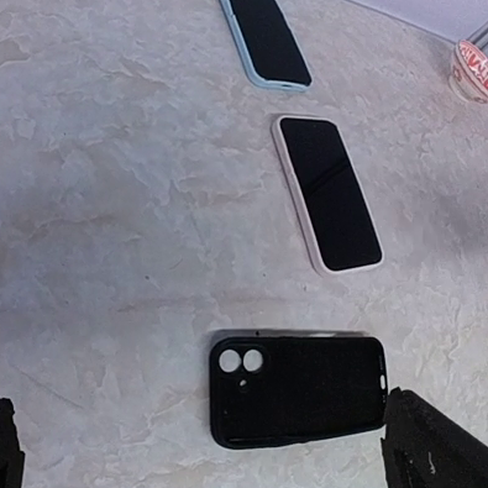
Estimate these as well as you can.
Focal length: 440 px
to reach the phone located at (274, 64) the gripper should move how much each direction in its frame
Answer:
Right: 3.1 in, up: 1.3 in, forward: 14.7 in
